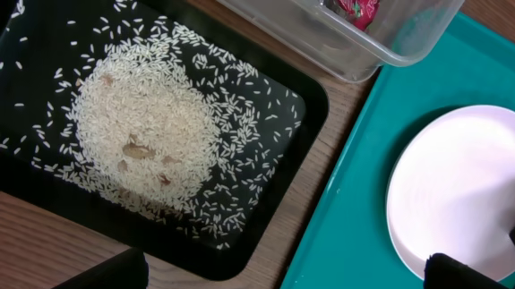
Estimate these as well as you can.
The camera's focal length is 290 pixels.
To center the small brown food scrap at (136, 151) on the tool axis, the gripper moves 5.2 inches to the left and 1.2 inches down.
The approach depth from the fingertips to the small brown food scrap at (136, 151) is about 6.3 inches.
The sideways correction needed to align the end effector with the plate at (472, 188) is 7.6 inches to the right.
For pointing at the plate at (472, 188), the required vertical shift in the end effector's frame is down.
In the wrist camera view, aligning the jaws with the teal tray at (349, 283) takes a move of 2.5 inches to the right and 6.8 inches down.
